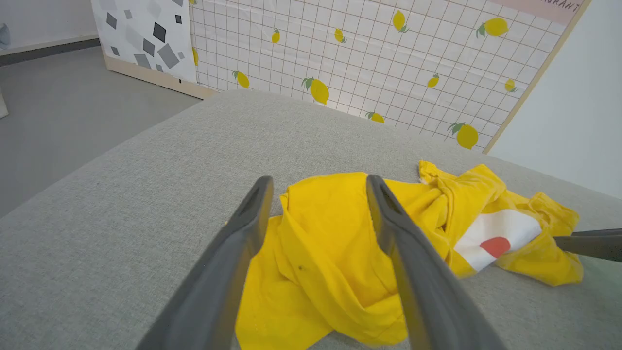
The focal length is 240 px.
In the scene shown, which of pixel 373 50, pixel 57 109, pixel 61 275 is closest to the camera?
pixel 61 275

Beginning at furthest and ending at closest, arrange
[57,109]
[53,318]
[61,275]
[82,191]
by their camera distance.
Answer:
[57,109]
[82,191]
[61,275]
[53,318]

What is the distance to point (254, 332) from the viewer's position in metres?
0.16

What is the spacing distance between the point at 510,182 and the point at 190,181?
17.65 inches

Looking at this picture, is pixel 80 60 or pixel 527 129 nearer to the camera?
pixel 527 129

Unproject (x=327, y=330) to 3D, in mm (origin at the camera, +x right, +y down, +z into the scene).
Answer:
(13, 114, 161)

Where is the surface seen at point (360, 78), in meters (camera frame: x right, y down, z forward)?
(0.188, -0.323, 0.885)

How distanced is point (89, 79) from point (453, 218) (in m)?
1.58

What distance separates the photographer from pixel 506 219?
0.663ft

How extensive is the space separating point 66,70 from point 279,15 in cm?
118.2

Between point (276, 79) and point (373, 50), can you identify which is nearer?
point (373, 50)

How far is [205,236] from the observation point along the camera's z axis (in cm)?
20.7

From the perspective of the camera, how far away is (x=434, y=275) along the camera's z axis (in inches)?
2.87

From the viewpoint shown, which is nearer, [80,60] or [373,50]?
[373,50]

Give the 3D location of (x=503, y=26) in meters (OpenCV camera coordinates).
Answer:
(0.576, -0.413, 0.683)

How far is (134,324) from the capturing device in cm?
15.2

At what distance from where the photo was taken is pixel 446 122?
87.8 centimetres

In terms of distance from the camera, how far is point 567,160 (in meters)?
0.98

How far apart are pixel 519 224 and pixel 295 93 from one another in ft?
2.92

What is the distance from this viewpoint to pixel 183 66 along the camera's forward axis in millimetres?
1065

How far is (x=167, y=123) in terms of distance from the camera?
1.115 ft

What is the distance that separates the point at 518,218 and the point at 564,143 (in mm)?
1163

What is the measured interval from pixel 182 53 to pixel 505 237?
4.045ft
